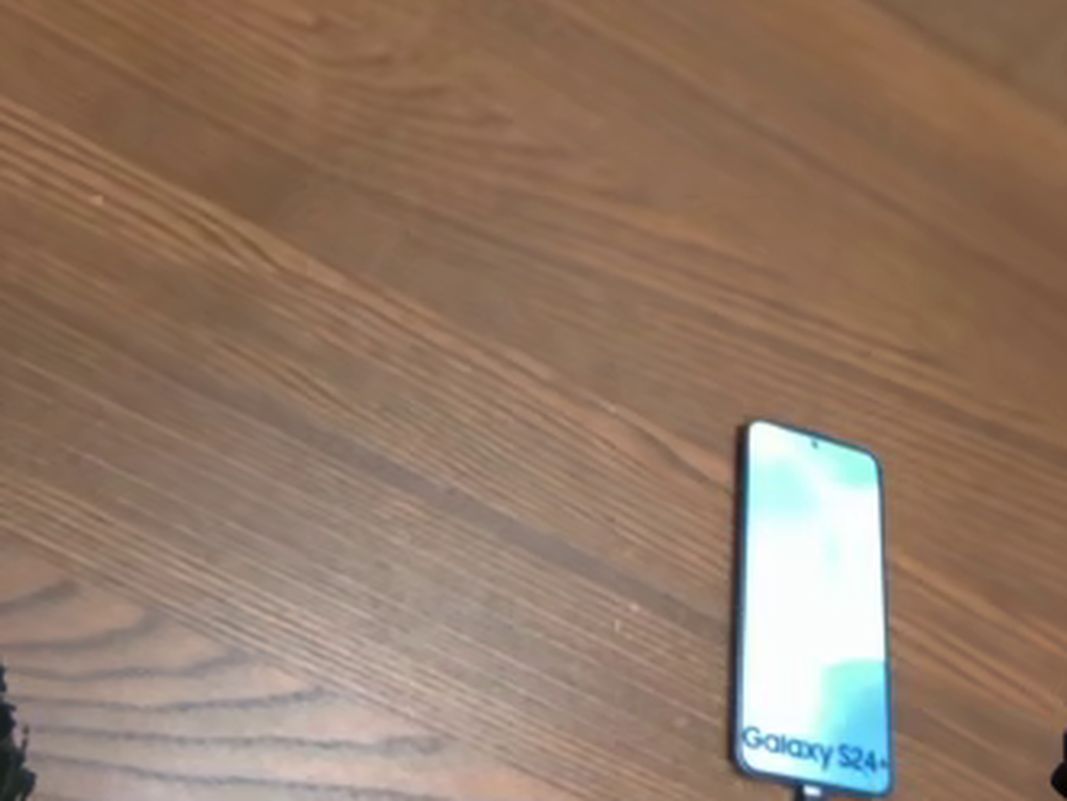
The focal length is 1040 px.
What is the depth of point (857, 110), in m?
0.619
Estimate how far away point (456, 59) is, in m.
0.515
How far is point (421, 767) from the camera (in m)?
0.372
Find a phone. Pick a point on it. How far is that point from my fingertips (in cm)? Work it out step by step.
Where the fingertips would meet: at (505, 731), depth ≈ 9.5 cm
Phone: at (809, 591), depth ≈ 45.7 cm
Forward = object depth − fingertip depth = 45.7 − 9.5 = 36.2 cm
Right of the fingertips ≈ 13.0 cm
Down from the fingertips ≈ 6.6 cm
Straight-line distance = √(forward² + right² + down²) = √(36.2² + 13.0² + 6.6²) = 39.0 cm
